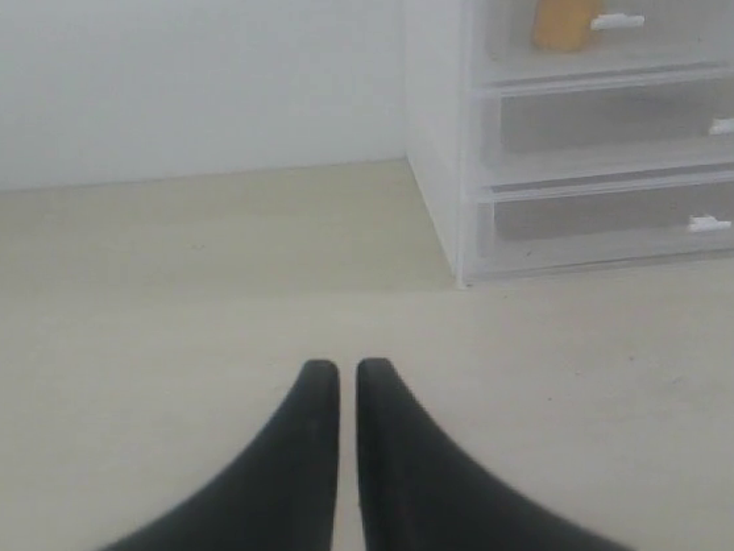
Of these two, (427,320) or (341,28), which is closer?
(427,320)

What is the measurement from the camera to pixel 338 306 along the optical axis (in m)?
0.465

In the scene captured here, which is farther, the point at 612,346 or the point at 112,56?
the point at 112,56

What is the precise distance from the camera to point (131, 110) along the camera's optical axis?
0.630 meters

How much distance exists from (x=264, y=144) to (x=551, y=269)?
0.326 metres

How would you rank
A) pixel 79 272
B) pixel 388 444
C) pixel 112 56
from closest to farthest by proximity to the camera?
pixel 388 444 < pixel 79 272 < pixel 112 56

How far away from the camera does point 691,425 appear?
14.15 inches

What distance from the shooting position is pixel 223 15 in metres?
0.590

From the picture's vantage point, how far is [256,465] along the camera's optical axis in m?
0.079

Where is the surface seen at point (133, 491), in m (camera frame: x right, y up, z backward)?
(-0.120, -0.111, -0.338)

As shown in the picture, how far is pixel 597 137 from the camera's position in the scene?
0.443 meters

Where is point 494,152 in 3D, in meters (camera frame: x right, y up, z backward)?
(0.086, 0.083, -0.436)

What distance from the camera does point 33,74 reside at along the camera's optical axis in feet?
1.980

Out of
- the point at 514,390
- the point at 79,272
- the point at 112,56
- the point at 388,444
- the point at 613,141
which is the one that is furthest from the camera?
the point at 112,56

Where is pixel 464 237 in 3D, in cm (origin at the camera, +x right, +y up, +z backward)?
(6.9, 2.7, -46.1)

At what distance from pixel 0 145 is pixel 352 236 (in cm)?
37.5

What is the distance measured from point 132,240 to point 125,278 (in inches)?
2.45

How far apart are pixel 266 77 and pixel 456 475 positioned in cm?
59.8

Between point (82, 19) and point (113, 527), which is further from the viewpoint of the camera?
point (82, 19)

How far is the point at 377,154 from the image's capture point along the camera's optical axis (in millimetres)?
676

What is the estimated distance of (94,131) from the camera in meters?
0.637

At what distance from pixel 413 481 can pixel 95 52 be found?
62.8 centimetres

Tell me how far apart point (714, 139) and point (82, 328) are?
456mm
